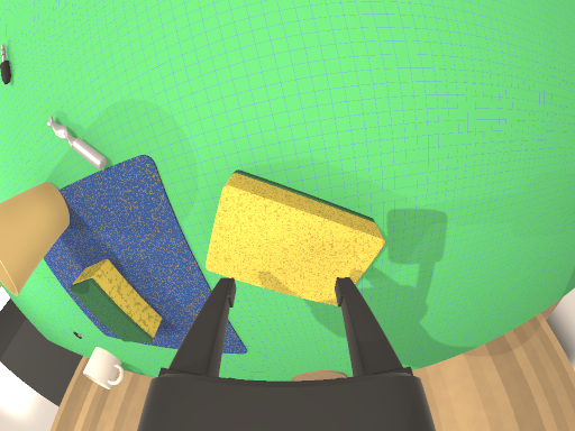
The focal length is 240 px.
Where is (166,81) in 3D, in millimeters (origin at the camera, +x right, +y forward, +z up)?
(-80, 123, 88)

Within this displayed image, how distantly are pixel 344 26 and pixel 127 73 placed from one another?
0.148 m

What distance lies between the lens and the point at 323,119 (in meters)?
0.137

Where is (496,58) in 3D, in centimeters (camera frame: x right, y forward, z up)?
(15.9, 9.8, 11.9)

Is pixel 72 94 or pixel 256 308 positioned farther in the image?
pixel 256 308

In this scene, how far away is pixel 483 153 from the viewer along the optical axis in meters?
0.138

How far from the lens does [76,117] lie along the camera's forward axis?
0.424 ft

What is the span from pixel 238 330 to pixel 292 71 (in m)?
0.264

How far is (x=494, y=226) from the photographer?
0.562 feet

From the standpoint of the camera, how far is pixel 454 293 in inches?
8.59

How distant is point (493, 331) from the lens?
0.287 meters

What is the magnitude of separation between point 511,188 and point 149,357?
585 millimetres

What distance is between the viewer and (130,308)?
0.207 m

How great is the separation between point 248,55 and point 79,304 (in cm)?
44.0

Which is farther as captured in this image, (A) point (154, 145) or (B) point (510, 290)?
(B) point (510, 290)

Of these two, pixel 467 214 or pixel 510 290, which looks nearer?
pixel 467 214

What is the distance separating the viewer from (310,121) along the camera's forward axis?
138 millimetres
